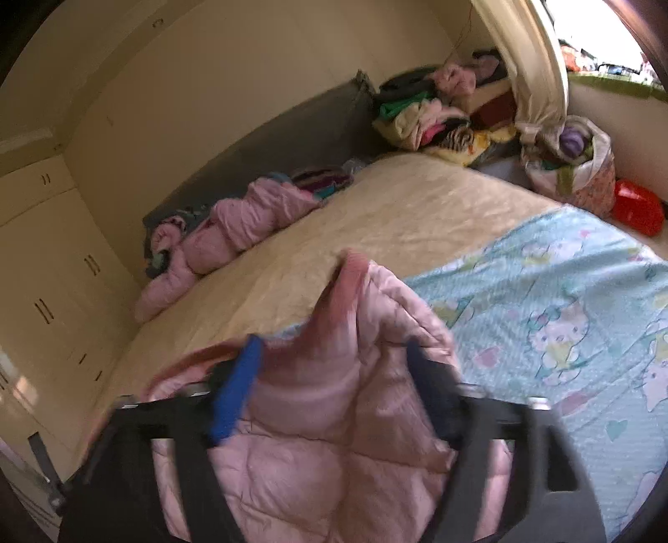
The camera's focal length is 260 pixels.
Question: closer one? point (386, 63) / point (228, 215)
Answer: Point (228, 215)

Question: Does point (201, 311) sit beyond the 80 inches mark from the camera? Reply YES or NO.
Answer: NO

Question: Depth reading at point (272, 215)? Roughly is fine.
Answer: 46 inches

Question: From this vantage point, how far off is point (461, 233)? Roughly is fine.
Answer: 19 inches

